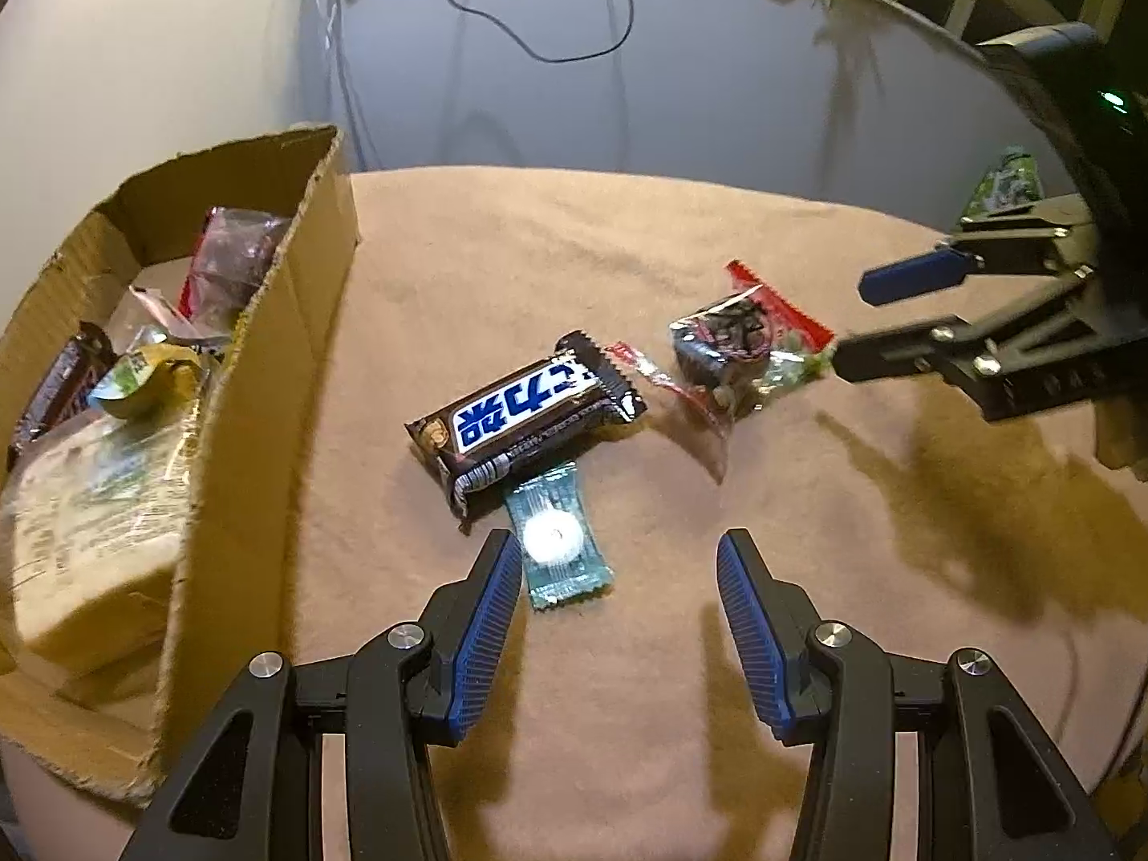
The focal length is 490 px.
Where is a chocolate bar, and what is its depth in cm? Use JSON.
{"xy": [497, 432], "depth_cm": 14.6}
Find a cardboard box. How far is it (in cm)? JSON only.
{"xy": [229, 577], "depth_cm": 8.4}
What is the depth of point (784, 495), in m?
0.172
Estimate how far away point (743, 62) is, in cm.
55.0
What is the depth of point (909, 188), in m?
0.734
